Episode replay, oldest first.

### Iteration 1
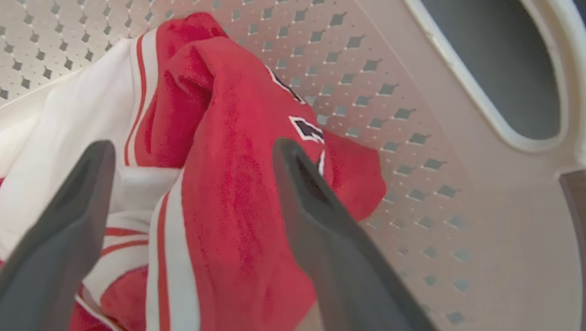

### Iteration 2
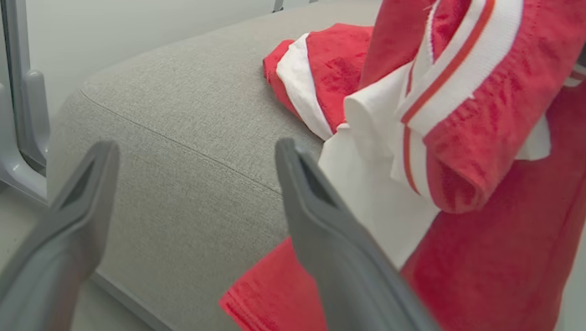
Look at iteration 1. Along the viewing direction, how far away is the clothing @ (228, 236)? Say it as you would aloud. Thirteen centimetres
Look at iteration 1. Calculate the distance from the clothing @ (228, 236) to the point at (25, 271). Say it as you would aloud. Seven centimetres
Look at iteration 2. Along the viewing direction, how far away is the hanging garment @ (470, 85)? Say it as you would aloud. Sixteen centimetres
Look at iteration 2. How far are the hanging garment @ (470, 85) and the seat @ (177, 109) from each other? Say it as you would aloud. Thirty-three centimetres
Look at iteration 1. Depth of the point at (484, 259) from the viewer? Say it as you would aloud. Eighteen centimetres
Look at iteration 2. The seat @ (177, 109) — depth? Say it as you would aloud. Forty-three centimetres
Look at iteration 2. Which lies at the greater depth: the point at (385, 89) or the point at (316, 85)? The point at (316, 85)
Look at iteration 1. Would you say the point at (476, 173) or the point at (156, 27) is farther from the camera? The point at (156, 27)
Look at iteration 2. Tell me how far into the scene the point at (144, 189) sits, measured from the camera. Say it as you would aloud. Forty-one centimetres
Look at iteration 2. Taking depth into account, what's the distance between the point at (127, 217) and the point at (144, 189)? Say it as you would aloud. Five centimetres
